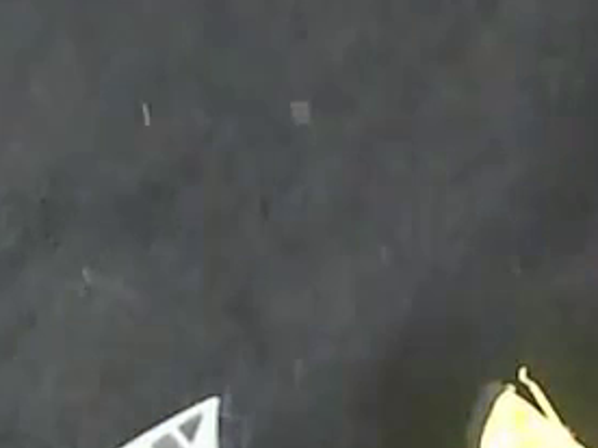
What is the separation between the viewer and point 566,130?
0.168 metres

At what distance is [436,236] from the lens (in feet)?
0.551

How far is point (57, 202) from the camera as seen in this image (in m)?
0.168

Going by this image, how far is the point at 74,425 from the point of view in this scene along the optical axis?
0.168 m

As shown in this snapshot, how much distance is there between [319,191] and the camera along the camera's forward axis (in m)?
0.168

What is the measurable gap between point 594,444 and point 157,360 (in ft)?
0.252

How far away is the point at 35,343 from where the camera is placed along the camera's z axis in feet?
0.551

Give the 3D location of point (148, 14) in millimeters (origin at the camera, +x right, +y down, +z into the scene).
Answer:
(-25, -35, 167)

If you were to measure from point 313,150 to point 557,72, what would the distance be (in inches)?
1.69

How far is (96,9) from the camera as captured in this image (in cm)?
16.7

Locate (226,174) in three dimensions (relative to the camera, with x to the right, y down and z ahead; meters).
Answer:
(-0.012, -0.008, 0.168)

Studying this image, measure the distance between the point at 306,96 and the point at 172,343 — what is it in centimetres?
4.8

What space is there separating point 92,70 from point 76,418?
0.196 ft

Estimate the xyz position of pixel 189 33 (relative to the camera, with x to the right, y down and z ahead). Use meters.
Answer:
(-0.018, -0.032, 0.167)

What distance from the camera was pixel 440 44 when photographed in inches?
6.60

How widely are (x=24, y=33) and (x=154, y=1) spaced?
0.074 ft

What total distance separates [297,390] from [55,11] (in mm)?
76

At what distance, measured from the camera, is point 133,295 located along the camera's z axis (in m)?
0.168
